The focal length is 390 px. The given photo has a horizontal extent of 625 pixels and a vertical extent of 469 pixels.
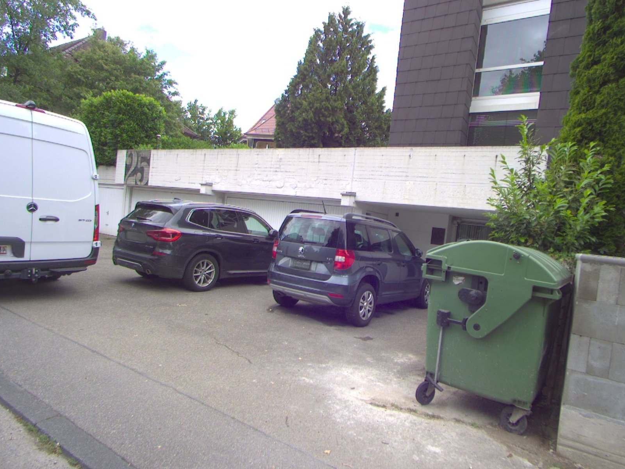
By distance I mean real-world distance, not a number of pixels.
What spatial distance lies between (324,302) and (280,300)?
4.05 ft

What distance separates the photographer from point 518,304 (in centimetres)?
277

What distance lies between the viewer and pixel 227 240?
7821 millimetres

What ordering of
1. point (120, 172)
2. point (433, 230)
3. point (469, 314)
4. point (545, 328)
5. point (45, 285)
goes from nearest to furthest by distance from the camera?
point (545, 328)
point (469, 314)
point (45, 285)
point (433, 230)
point (120, 172)

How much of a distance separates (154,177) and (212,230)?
8337 mm

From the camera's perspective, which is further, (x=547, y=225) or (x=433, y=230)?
(x=433, y=230)

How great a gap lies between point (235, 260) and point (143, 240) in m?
1.75

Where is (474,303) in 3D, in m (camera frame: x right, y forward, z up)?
(1.27, 2.92, -0.52)

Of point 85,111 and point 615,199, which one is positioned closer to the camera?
point 615,199

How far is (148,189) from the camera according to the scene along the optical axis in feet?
52.2

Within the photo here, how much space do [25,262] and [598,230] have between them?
23.9 ft

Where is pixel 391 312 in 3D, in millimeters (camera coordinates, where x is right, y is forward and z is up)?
(1526, 7276, -1446)

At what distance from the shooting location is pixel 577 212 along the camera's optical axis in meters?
4.07

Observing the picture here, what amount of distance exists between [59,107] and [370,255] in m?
22.7

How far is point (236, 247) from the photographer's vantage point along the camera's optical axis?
7977mm

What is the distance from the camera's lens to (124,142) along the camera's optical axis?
1617 centimetres

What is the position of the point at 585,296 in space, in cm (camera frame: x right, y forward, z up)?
(194, 261, -42)

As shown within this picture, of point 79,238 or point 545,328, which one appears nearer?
point 545,328

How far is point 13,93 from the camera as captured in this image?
59.5 ft

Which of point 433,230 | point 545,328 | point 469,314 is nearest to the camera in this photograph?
point 545,328

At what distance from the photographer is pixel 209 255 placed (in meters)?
7.46

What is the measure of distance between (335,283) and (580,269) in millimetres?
3163

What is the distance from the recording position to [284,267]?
6.11m
